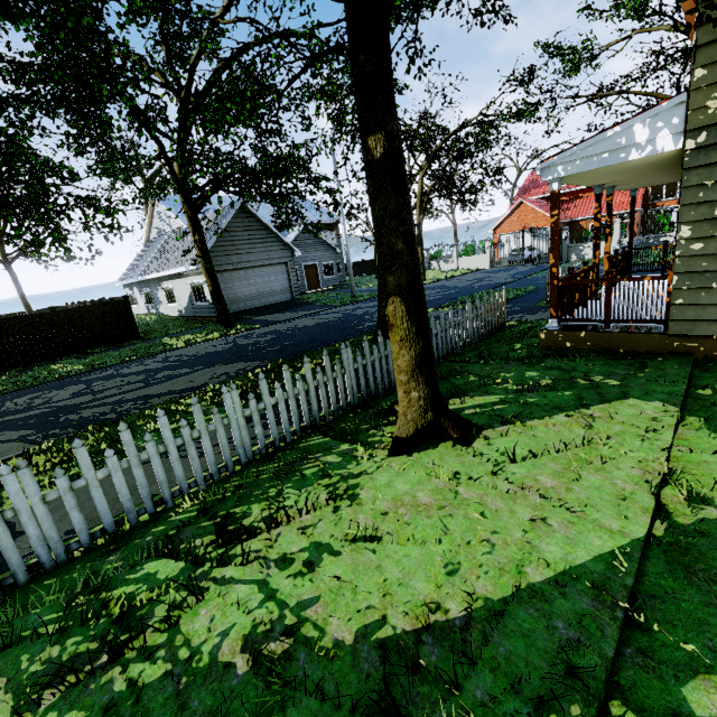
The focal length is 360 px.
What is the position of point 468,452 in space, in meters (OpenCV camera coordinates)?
(1.25, 1.06, 4.05)

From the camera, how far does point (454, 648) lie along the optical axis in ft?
6.93

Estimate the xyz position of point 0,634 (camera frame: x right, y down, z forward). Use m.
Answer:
(-2.63, 2.03, 2.63)

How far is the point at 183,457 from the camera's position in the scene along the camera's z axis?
204 inches

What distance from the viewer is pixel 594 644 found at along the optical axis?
6.62 ft

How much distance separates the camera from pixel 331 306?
2130cm

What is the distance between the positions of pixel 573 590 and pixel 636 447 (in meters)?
2.09

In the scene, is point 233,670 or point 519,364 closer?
point 233,670

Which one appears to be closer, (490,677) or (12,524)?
(490,677)

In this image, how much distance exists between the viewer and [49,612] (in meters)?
2.86

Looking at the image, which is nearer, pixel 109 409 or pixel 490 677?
pixel 490 677

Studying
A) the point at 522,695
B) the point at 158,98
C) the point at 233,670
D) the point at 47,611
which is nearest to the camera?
the point at 522,695

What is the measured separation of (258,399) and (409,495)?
449 centimetres

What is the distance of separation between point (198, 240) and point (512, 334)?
14371 millimetres

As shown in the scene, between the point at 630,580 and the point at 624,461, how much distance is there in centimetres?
151

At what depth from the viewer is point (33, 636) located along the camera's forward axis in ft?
8.71

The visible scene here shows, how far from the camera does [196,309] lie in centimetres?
2192

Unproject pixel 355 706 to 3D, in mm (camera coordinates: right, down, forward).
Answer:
(-15, 1825, 1881)

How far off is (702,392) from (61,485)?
7.43 metres

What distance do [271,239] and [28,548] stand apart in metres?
21.0

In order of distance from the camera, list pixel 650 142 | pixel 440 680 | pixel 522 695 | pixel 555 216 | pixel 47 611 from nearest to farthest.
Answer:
pixel 522 695 → pixel 440 680 → pixel 47 611 → pixel 650 142 → pixel 555 216

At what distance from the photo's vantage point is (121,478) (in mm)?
3682

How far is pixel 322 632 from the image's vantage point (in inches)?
91.6
